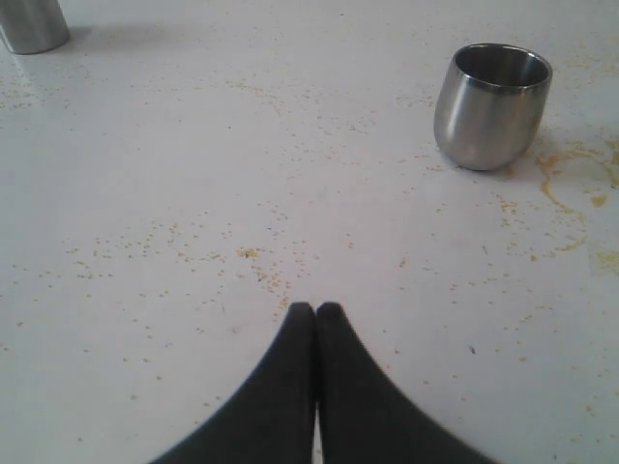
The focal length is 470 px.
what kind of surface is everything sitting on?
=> it's a flat, whitish tabletop that's pretty dirty.
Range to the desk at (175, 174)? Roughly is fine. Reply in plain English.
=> The depth is 37 cm.
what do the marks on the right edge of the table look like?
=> orange-brown stains and smears
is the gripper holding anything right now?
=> no, nothing
